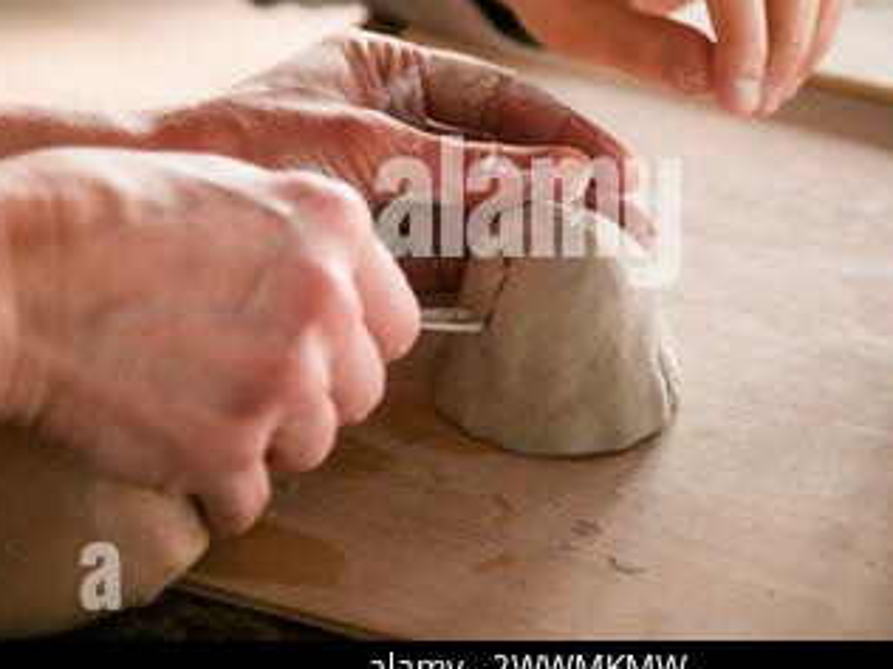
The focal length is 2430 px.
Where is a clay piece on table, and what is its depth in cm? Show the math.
Position in the image: (558, 340)
Opposite edges: (538, 204), (575, 453)
Span in the image = sqrt((575 - 538)^2 + (453 - 204)^2) = 252 px
Actual span ≈ 7.5 cm
Distance = focal length * actual span / span in the image = 2430 * 7.5 / 252 = 72.3 cm
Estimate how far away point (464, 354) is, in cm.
73.5
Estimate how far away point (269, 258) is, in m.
0.631
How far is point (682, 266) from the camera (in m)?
0.814
